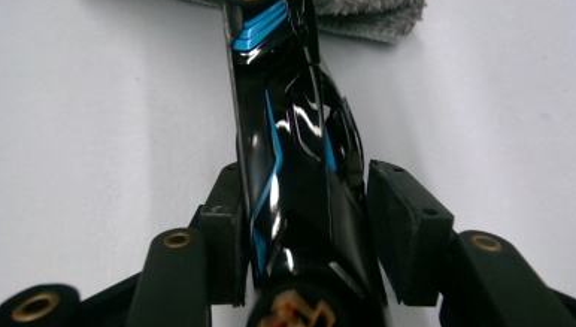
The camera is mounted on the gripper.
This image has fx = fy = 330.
Prompt: Estimate the camera's range to the pouch at (369, 5).
Response: 14.7 cm

Prompt: What is the depth value of pixel (135, 108)?
Response: 14.6 cm

Prompt: How much distance separates the camera from pixel (54, 14)?
Response: 15.7 cm

Prompt: Tell me how far it is between the pouch at (369, 5) and pixel (355, 17).
Response: 1.2 cm

Prompt: Is the separation between pixel (355, 17) and the camera under 8 cm? Return a boolean.
Response: False

Prompt: camera to pixel (163, 94) distance pls
Response: 15.0 cm

Prompt: Estimate how far from the lens pixel (332, 64) is.
Response: 16.5 cm

